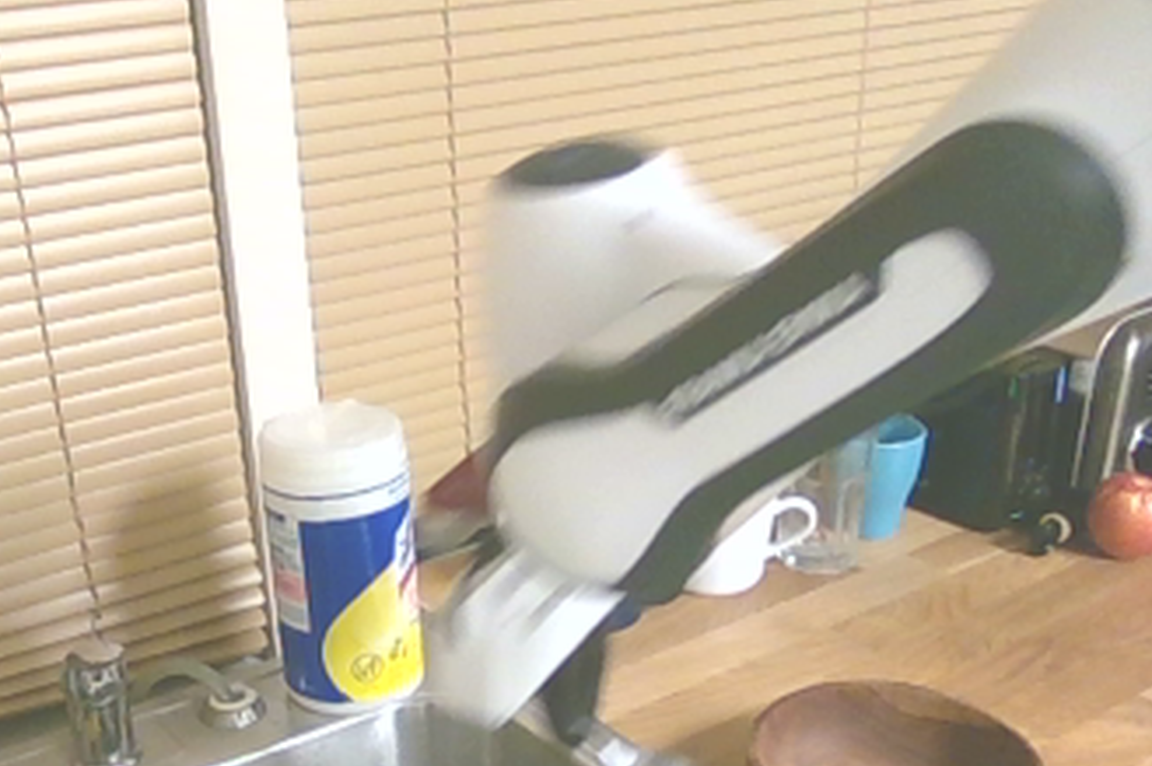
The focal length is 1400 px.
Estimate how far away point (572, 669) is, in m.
0.748
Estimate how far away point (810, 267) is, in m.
0.441
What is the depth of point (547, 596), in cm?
68.3
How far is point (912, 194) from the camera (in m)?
0.416
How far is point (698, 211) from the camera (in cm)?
58.4
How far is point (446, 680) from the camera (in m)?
0.686
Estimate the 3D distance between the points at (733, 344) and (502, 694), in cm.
25.9
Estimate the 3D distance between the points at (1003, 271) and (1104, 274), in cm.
2.6
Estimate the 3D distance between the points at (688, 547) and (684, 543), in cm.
0.2
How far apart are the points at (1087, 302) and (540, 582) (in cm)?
30.8
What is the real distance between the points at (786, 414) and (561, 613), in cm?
25.2
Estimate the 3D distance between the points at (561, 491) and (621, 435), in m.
0.034
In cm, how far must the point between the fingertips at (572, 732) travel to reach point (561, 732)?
1.0
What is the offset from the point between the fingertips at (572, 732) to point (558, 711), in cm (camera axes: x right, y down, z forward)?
-1.1, -1.5, -2.1
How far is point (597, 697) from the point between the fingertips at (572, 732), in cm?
3.2
